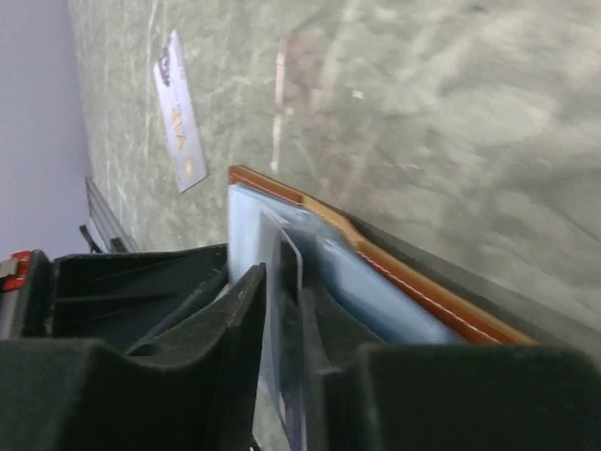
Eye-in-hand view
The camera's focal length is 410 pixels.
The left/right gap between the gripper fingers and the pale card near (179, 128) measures 2.7 inches to the left.
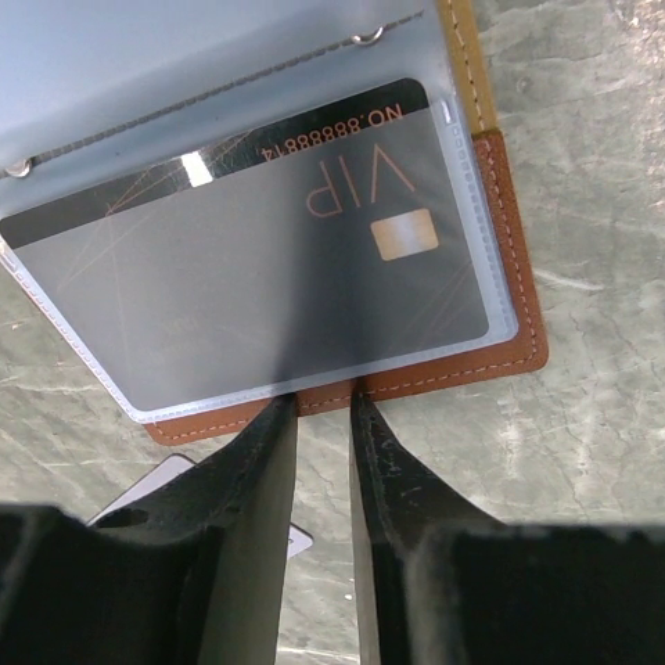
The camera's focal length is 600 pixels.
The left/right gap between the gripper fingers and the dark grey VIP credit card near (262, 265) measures 0.4 inches to the left.
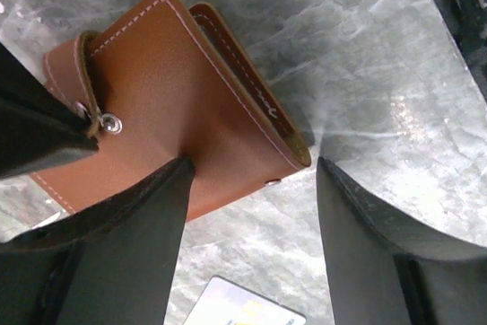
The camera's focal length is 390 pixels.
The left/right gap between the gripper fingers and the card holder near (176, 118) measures 1.1 inches to the left.
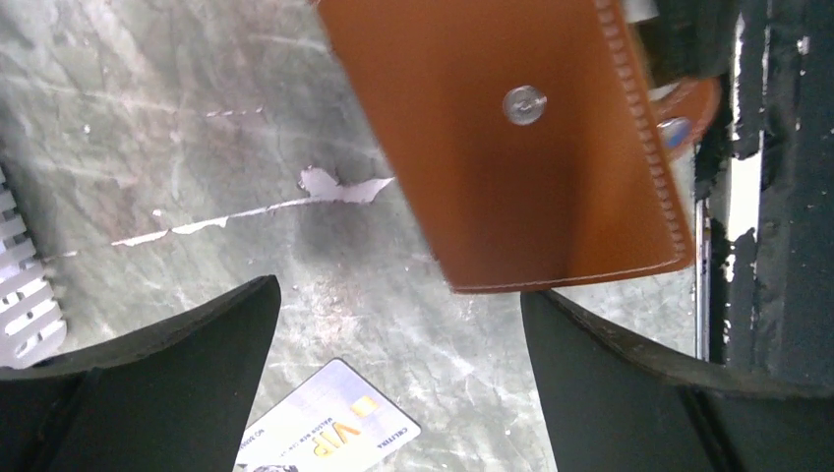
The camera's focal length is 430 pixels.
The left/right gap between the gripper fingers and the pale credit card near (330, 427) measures 1.3 inches to the left.
